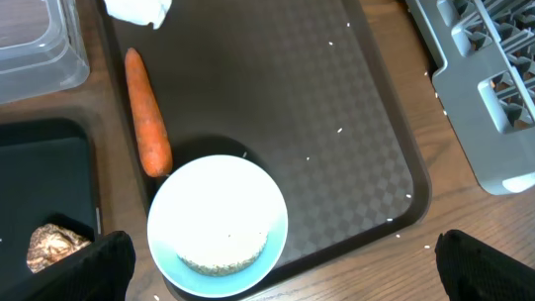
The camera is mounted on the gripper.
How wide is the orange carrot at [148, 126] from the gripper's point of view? 0.025 m.
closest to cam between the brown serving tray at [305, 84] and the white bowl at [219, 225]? The white bowl.
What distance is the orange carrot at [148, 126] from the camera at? 0.305 m.
